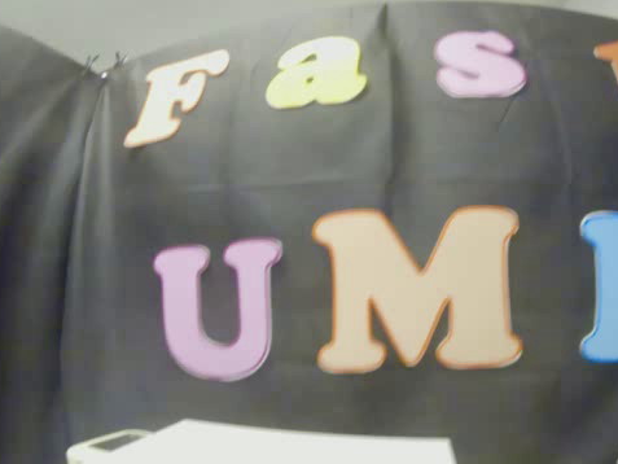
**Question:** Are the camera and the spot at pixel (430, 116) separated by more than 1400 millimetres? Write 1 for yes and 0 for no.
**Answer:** 0

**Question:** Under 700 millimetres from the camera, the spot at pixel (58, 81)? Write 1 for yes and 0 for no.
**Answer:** 0

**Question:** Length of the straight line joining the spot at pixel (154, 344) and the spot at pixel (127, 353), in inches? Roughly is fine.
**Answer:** Roughly 3 inches in a straight line.

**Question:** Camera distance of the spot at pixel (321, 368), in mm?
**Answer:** Somewhere near 710 millimetres.

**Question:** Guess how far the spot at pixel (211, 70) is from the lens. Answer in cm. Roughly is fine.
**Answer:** Roughly 92 centimetres.

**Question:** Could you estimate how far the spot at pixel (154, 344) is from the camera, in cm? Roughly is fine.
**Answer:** Its depth is about 78 centimetres.

